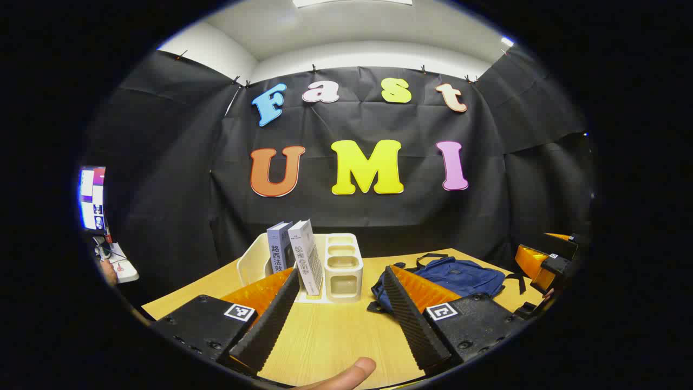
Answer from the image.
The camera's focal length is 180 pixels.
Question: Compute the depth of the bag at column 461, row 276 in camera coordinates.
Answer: About 36.1 centimetres.

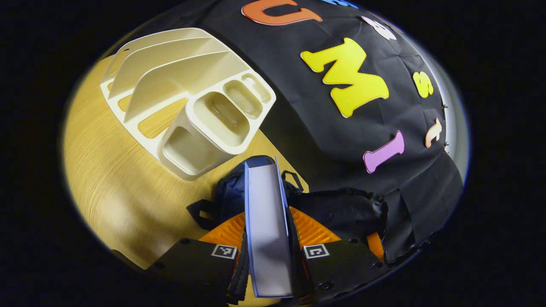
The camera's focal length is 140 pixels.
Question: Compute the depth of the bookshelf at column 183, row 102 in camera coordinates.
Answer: About 28.4 centimetres.

